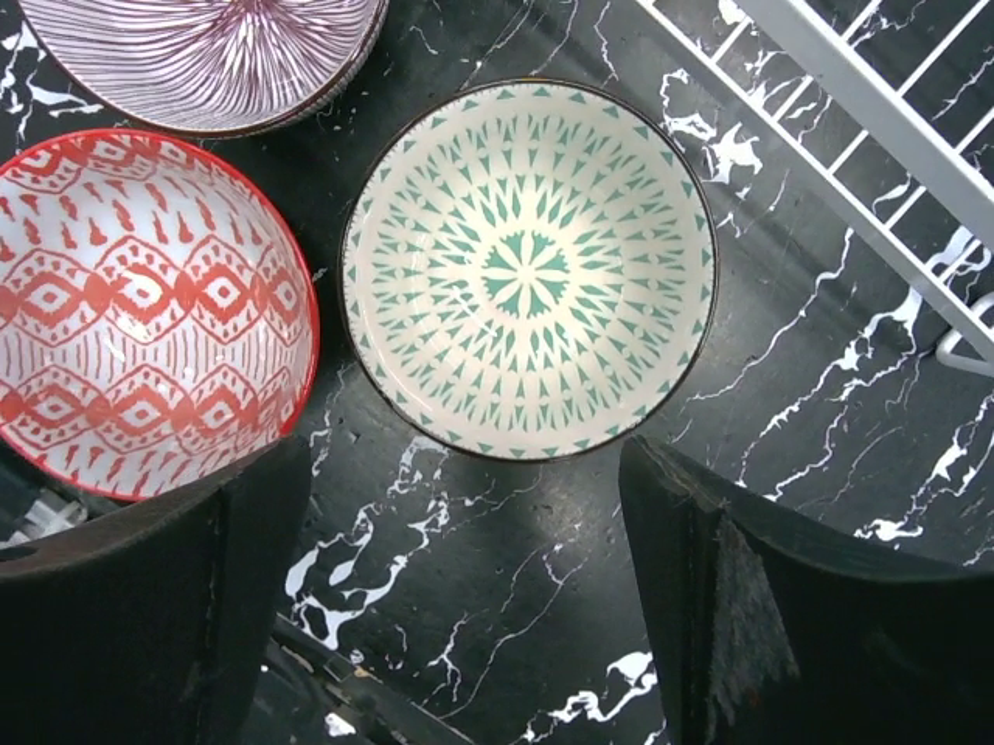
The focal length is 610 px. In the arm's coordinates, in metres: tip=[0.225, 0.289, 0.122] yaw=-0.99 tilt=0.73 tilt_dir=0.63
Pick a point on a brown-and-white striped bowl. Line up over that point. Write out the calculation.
Brown-and-white striped bowl: at (194, 69)
Going straight down, the gripper lands at: (478, 397)
Gap right in the image ≈ -0.100 m
Gap up in the image ≈ 0.112 m
Image right, in the arm's axes = (cos(yaw), sin(yaw)) = (cos(-0.99), sin(-0.99)) = (0.549, -0.836)
Image up, in the arm's axes = (-sin(yaw), cos(yaw)) = (0.836, 0.549)
Move = gap right * image right + gap up * image up = -0.100 * (0.549, -0.836) + 0.112 * (0.836, 0.549) = (0.039, 0.145) m
New position = tip + move = (0.225, 0.289) + (0.039, 0.145) = (0.264, 0.434) m
Distance to move = sqrt(0.039^2 + 0.145^2) = 0.150 m
Lined up before the move (within 0.02 m)? 0.150 >= 0.02, so no
